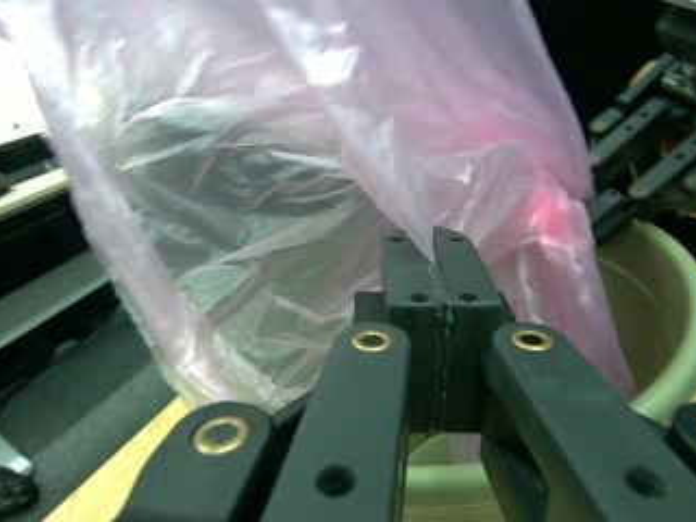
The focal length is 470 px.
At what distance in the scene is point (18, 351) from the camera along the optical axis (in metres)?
1.888

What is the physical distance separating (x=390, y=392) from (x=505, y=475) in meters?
0.027

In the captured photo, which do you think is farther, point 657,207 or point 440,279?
point 657,207

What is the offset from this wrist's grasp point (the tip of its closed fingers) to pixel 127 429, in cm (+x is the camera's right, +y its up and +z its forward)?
(-69.3, -51.0, 138.7)

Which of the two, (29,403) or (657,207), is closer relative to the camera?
(657,207)

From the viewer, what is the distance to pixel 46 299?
1811 millimetres

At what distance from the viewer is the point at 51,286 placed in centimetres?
183.6

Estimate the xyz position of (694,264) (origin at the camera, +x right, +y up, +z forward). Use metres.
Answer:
(0.150, -0.001, 0.191)

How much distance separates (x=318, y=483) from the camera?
51 millimetres

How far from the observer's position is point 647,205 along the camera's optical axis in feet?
0.706

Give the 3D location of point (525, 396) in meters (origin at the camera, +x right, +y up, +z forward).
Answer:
(0.024, -0.019, 0.063)

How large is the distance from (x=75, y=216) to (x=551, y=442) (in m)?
2.184

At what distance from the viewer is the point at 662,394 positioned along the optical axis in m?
0.141

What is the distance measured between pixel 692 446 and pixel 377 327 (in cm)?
4.6

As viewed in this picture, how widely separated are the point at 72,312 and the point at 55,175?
0.715 meters

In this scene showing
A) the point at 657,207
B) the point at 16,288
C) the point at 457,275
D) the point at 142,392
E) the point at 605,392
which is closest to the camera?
the point at 605,392

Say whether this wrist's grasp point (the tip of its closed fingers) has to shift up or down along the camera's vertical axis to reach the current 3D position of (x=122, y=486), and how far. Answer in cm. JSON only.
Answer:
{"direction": "down", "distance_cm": 19.8}

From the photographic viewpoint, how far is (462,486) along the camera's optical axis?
127 mm

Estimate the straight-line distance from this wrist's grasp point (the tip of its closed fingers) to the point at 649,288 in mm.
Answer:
168

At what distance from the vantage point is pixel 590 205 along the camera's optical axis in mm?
228

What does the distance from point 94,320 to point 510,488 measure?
2339 mm

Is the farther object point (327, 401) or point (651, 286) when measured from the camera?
point (651, 286)

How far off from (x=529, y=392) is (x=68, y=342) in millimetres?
2302

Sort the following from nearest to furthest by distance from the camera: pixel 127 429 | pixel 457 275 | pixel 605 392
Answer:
1. pixel 605 392
2. pixel 457 275
3. pixel 127 429

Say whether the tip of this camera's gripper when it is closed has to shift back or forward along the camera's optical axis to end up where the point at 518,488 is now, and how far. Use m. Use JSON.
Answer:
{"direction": "back", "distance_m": 0.042}

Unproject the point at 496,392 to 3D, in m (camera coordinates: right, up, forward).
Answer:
(0.025, -0.022, 0.076)

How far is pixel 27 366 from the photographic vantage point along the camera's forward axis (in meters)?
1.893
